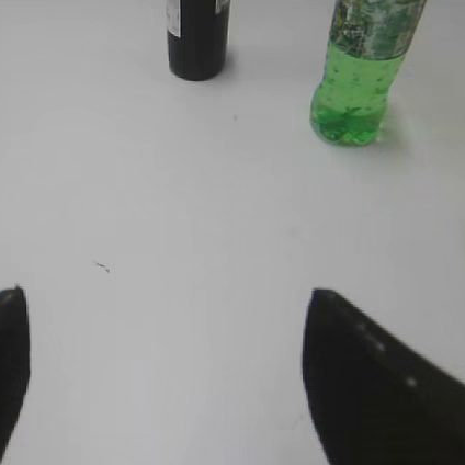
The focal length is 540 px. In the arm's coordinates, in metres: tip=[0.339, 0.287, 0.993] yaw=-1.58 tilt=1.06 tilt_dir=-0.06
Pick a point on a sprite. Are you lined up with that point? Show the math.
Sprite: at (365, 43)
Going straight down, the gripper lands: below the image
Offset right in the image ~ 0.154 m
Offset up in the image ~ 0.269 m
Image right, in the arm's axes = (cos(yaw), sin(yaw)) = (cos(-1.58), sin(-1.58)) = (-0.009, -1.000)
Image up, in the arm's axes = (-sin(yaw), cos(yaw)) = (1.000, -0.009)
Move = offset right * image right + offset up * image up = 0.154 * (-0.009, -1.000) + 0.269 * (1.000, -0.009) = (0.268, -0.156) m
Goal = tip + move = (0.339, 0.287) + (0.268, -0.156) = (0.607, 0.131) m
Distance to move = sqrt(0.268**2 + (-0.156)**2) = 0.310 m
Lined up (within 0.02 m)? 0.310 >= 0.02, so no
